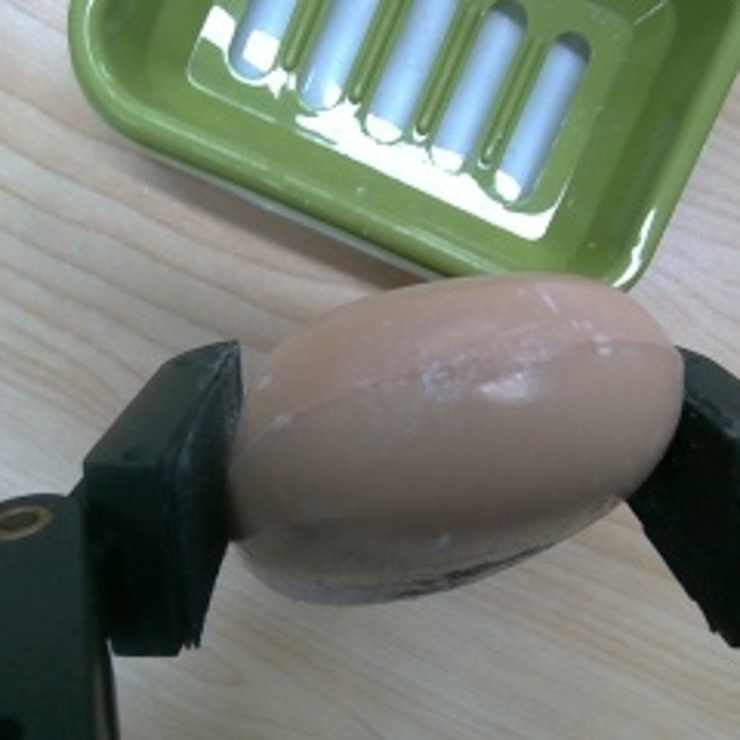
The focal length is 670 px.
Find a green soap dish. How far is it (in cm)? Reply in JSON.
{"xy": [473, 131], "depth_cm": 16.7}
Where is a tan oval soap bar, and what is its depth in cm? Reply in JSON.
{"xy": [460, 414], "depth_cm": 6.8}
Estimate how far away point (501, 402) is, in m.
0.068
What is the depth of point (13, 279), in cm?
17.0
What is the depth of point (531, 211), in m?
0.171
